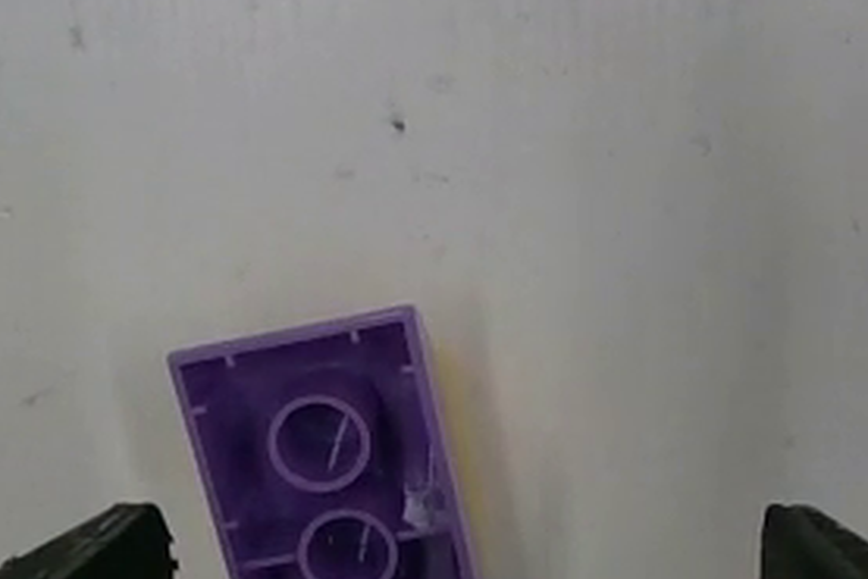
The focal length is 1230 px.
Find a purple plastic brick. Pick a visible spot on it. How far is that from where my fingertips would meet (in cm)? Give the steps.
Where the fingertips would meet: at (455, 532), depth ~ 14.9 cm
Purple plastic brick: at (318, 436), depth ~ 15.8 cm
Forward = object depth - fingertip depth = 15.8 - 14.9 = 0.9 cm
Right of the fingertips ~ -1.8 cm
Down from the fingertips ~ -1.1 cm
Distance = sqrt(forward**2 + right**2 + down**2) = sqrt(0.9**2 + (-1.8)**2 + (-1.1)**2) = 2.3 cm
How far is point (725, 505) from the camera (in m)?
0.207
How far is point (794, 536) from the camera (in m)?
0.132
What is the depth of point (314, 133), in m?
0.185
